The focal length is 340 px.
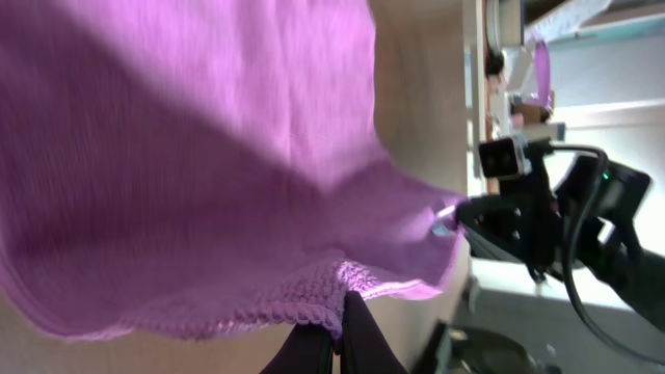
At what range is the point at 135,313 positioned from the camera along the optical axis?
13.3 cm

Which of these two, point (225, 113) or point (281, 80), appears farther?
point (281, 80)

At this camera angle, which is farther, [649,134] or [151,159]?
[649,134]

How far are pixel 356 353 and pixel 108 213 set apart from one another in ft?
0.409

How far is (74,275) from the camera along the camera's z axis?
126 mm

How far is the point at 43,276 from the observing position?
118mm

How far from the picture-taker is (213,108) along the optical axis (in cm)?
17.3

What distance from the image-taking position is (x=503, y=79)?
1214 mm

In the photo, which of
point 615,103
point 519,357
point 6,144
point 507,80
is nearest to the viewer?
point 6,144

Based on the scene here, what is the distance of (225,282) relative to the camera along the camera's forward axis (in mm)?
164

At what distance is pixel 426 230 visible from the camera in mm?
265

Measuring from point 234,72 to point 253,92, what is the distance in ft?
0.055

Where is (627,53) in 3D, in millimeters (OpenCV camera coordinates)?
(2216, -1021, 2541)

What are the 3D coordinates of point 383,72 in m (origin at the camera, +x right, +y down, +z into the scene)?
(0.054, -0.129, 0.375)

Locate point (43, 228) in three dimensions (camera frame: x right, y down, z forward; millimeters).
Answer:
(-104, 14, 119)

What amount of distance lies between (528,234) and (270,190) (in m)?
0.239

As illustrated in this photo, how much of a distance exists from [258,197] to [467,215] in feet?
0.616

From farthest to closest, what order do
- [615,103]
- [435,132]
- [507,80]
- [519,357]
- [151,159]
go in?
[615,103] → [519,357] → [507,80] → [435,132] → [151,159]

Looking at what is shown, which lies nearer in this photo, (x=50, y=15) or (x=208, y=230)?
(x=50, y=15)

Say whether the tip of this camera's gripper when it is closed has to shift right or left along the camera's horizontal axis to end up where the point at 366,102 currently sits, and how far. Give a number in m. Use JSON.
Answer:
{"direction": "right", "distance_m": 0.031}

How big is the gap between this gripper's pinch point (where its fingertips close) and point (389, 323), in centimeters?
34.1

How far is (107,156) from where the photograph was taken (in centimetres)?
13.3

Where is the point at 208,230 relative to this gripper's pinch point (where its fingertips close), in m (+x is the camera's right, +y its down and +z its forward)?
(-0.063, -0.012, 0.075)

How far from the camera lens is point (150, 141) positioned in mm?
147

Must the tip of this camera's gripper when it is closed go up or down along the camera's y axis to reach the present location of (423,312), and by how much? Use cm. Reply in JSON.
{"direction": "down", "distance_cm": 16.5}

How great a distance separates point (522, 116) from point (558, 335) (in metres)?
1.916

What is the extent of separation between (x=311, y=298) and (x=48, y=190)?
10.4 cm
